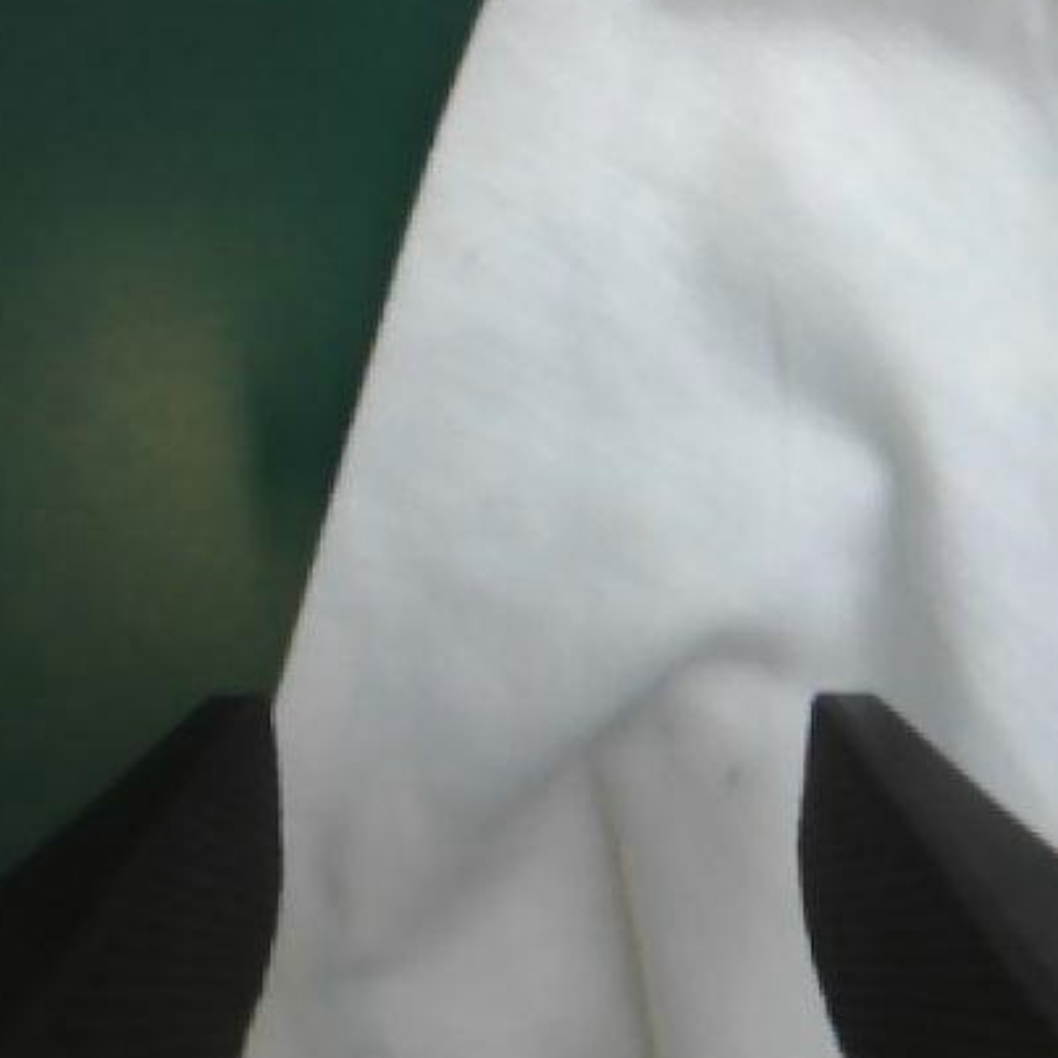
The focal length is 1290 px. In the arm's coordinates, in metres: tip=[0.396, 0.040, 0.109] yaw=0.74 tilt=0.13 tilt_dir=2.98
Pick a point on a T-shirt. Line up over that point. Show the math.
T-shirt: pixel (760, 405)
Spot straight below the gripper: (567, 680)
Gap right in the picture: about 0.021 m
Gap up in the picture: about 0.030 m
Picture right, in the arm's axes = (cos(yaw), sin(yaw)) = (cos(0.74), sin(0.74)) = (0.738, 0.674)
Picture up, in the arm's axes = (-sin(yaw), cos(yaw)) = (-0.674, 0.738)
Move = gap right * picture right + gap up * picture up = 0.021 * (0.738, 0.674) + 0.030 * (-0.674, 0.738) = (-0.005, 0.036) m
New position = tip + move = (0.396, 0.040) + (-0.005, 0.036) = (0.391, 0.076) m
Length of the move = sqrt((-0.005)^2 + 0.036^2) = 0.036 m
Already lined up (within 0.02 m)? 0.036 >= 0.02, so no
